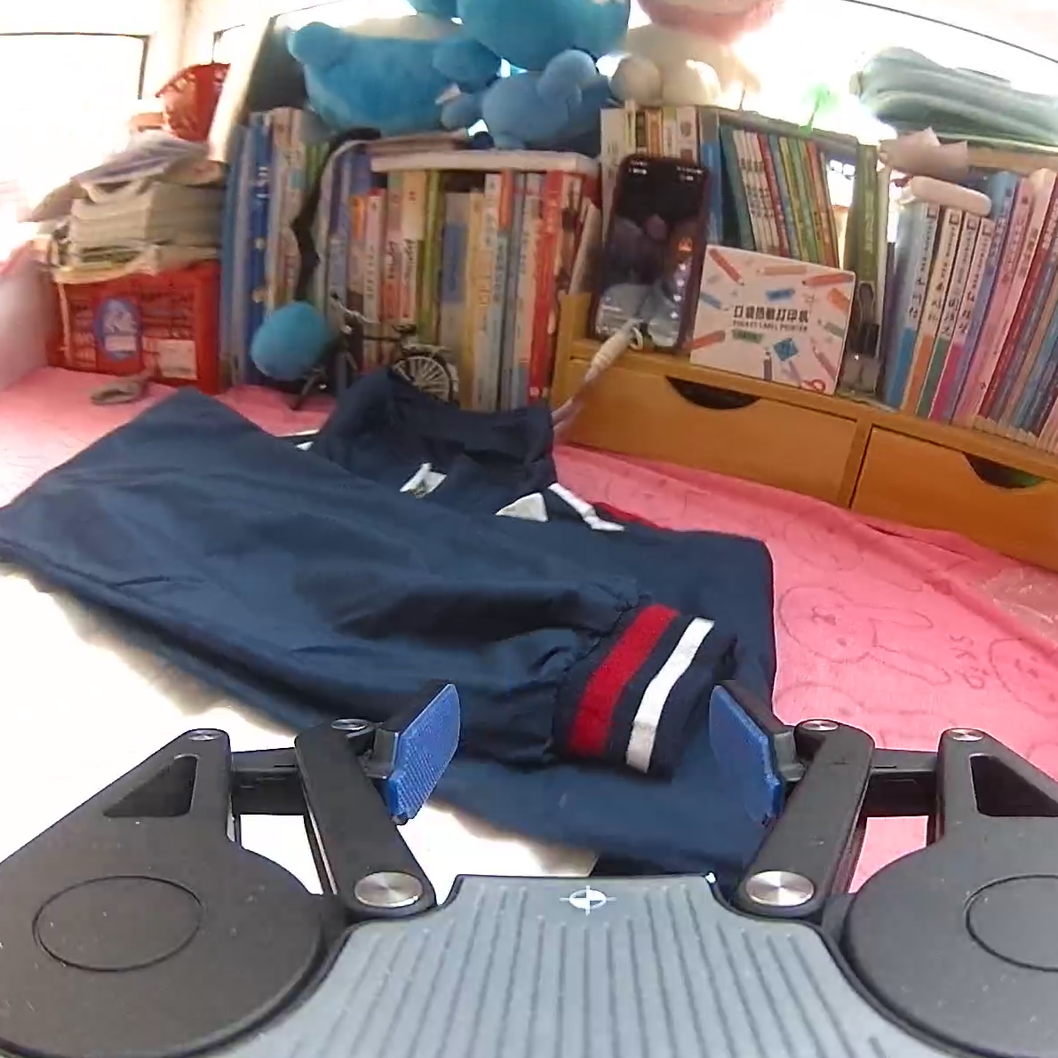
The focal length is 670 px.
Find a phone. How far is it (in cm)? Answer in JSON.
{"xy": [653, 251], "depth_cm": 49.4}
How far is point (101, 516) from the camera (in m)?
0.290
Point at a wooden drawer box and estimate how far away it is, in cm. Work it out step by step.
Position in the image: (639, 412)
Edge pixels: (584, 398), (850, 459)
Apparent span = √((850 - 584)² + (459 - 398)²) = 273 px
True span ≈ 20.7 cm
Depth = focal length × true span / apparent span = 670 × 20.7 / 273 = 50.8 cm
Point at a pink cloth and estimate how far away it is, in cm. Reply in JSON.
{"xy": [890, 632], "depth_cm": 34.9}
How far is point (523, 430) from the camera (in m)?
0.446
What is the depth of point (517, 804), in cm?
20.6
